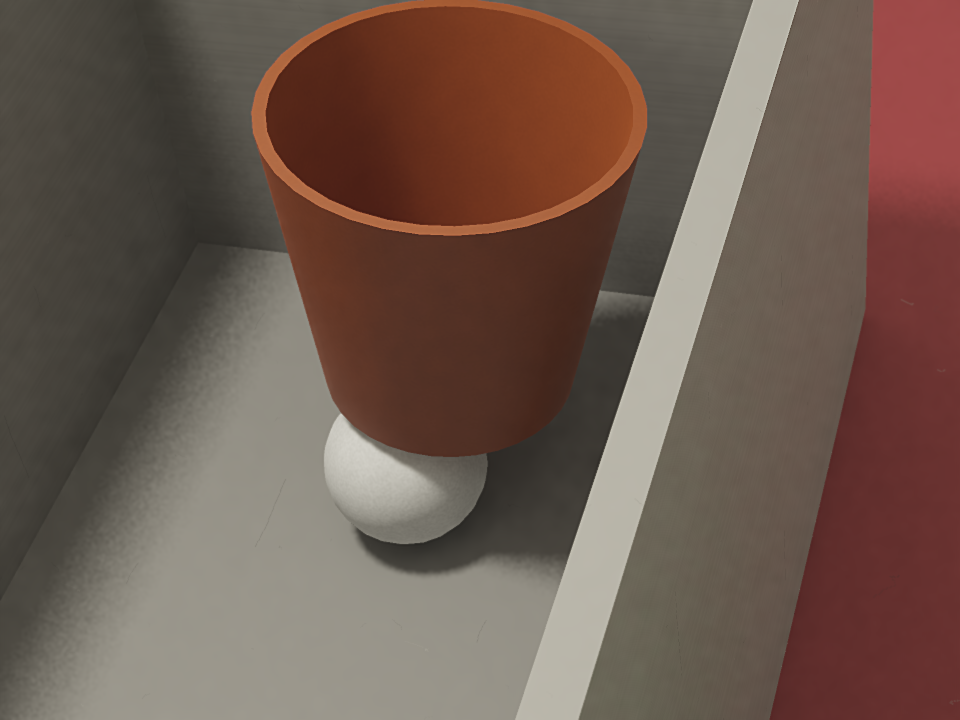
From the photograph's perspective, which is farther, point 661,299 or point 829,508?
point 829,508

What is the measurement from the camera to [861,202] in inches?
20.87

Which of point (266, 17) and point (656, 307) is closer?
point (656, 307)

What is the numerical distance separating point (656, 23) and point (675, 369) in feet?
0.674

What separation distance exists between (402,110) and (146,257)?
4.46 inches

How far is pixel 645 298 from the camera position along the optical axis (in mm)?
579

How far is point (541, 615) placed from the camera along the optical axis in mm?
506

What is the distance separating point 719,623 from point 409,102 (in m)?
0.168

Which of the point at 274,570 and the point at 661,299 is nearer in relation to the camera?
the point at 661,299

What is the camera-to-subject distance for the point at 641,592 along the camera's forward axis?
0.314m

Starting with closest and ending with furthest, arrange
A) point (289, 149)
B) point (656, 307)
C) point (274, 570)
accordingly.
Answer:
point (656, 307) → point (289, 149) → point (274, 570)

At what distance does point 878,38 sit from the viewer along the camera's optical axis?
65.8cm

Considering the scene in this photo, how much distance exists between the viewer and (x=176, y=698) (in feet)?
1.642

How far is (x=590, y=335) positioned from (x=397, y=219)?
0.078 m

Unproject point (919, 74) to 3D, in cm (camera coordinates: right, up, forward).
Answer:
(13.3, 8.7, 64.4)

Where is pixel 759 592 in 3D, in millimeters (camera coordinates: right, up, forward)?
(58, -48, 439)

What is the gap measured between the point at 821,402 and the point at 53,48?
0.672 ft

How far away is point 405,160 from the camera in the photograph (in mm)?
511

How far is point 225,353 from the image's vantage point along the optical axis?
1.910ft

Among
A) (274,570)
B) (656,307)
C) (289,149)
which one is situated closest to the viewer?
(656,307)

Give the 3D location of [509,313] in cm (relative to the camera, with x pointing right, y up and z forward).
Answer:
(0.6, 1.0, 45.4)

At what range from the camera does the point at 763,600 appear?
446mm

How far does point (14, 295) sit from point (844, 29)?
0.682 ft
